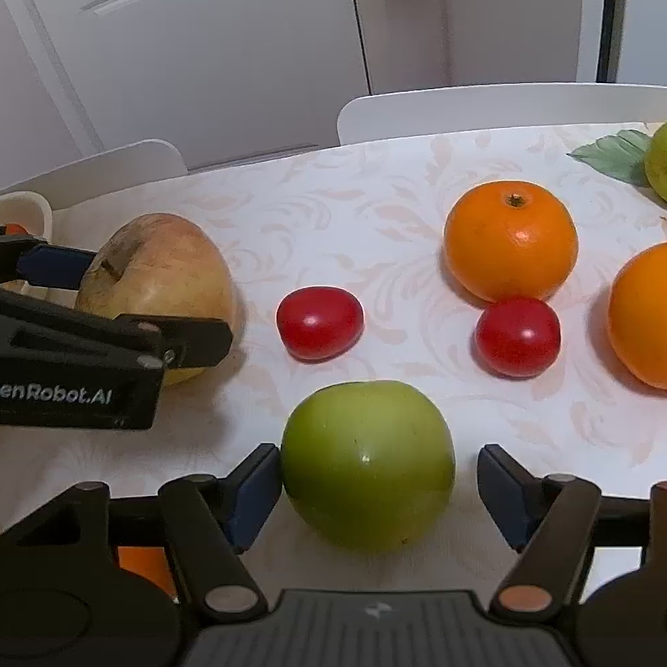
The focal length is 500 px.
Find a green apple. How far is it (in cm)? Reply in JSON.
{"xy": [367, 454], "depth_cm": 12.0}
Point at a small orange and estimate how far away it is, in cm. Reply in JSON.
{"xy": [509, 233], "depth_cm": 19.0}
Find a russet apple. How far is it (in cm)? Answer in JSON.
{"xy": [162, 267], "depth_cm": 17.5}
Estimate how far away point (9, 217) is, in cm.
29.5
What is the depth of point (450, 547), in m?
0.16
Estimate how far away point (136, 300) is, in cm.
17.0
